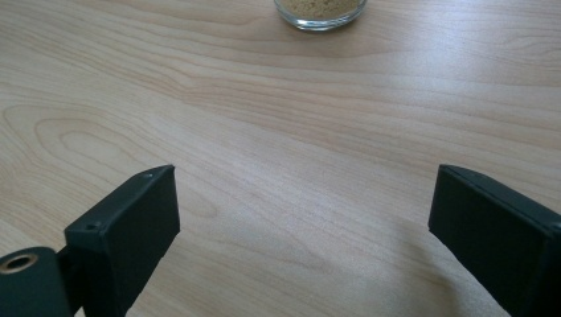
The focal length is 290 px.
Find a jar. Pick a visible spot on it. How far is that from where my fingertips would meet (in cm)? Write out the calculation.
Where the fingertips would meet: pixel (302, 175), depth ≈ 11.2 cm
Jar: pixel (312, 15), depth ≈ 16.6 cm
Forward = object depth − fingertip depth = 16.6 − 11.2 = 5.4 cm
Right of the fingertips ≈ 1.0 cm
Down from the fingertips ≈ -8.9 cm
Straight-line distance = √(forward² + right² + down²) = √(5.4² + 1.0² + (-8.9)²) = 10.5 cm
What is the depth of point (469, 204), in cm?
7.7
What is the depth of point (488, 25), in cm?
16.7
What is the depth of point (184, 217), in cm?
12.3
